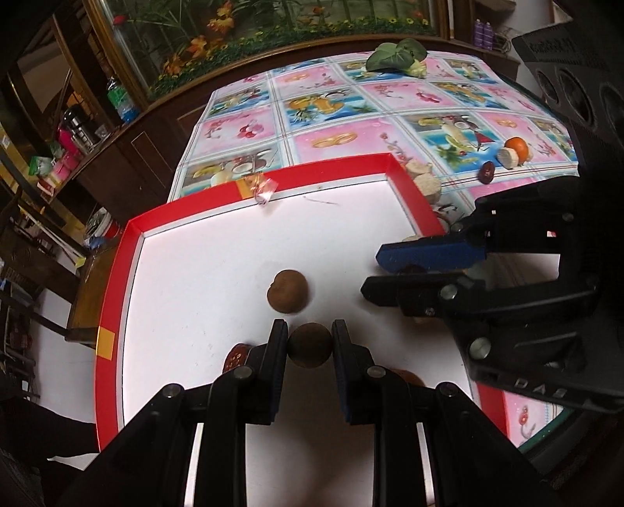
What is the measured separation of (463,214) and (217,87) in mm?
1261

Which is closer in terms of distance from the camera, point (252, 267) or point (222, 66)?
point (252, 267)

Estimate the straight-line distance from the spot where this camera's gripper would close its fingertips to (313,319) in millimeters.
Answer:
14

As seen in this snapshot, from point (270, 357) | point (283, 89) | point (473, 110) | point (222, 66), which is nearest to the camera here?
point (270, 357)

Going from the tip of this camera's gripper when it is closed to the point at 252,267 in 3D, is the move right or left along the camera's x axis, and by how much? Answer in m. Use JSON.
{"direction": "left", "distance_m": 0.041}

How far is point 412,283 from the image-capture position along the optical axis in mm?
94

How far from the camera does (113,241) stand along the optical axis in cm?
71.4

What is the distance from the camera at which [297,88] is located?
371 millimetres

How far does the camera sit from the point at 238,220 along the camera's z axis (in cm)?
19.8

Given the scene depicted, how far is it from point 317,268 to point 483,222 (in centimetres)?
10.8

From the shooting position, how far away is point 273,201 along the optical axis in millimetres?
203

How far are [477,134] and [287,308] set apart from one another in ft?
1.018

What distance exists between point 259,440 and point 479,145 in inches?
13.86

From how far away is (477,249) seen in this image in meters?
0.093

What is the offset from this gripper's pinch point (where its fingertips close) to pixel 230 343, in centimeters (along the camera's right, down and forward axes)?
(-5.0, 1.6, 1.2)

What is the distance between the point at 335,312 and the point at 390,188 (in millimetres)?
119

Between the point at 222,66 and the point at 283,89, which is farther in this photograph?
the point at 222,66

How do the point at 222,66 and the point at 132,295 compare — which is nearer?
the point at 132,295

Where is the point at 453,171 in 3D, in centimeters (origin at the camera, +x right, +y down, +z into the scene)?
(14.3, -9.2, 19.4)

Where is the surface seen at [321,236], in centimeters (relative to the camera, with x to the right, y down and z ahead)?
(0.9, -2.0, 17.6)

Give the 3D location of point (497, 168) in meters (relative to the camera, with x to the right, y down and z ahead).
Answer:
(0.205, -0.104, 0.187)

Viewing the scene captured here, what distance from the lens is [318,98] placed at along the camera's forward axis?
32.4 cm

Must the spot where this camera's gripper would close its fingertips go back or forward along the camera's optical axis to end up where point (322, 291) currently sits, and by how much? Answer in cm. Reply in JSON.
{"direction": "forward", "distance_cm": 2.2}

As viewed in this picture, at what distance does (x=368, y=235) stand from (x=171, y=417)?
0.160m

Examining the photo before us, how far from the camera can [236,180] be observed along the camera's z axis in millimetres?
184

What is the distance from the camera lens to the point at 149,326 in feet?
0.516

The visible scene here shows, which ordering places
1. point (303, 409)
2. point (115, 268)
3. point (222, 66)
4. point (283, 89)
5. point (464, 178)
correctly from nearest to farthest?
point (303, 409), point (115, 268), point (464, 178), point (283, 89), point (222, 66)
